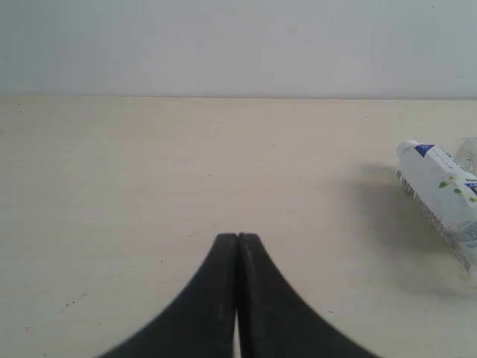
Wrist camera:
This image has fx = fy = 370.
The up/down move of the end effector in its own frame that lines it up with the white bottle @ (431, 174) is 3.1 inches down.
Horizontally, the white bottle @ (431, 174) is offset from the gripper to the right.
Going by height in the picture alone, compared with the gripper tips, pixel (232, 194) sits higher.
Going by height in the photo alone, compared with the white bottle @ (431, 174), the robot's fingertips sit lower.
